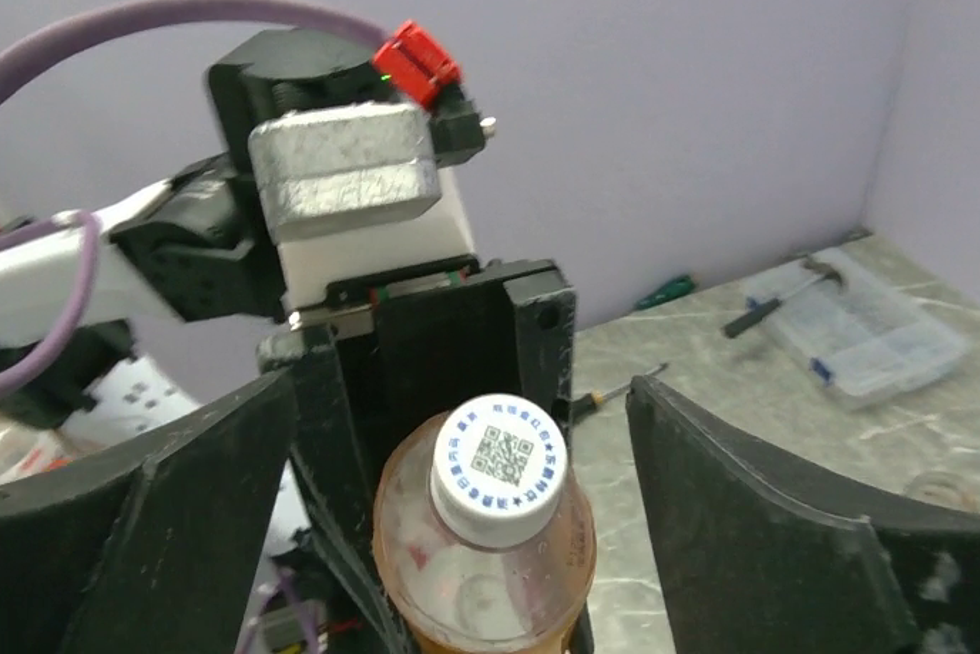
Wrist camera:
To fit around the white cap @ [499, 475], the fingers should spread 28 mm.
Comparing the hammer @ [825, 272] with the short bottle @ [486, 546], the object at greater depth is the hammer.
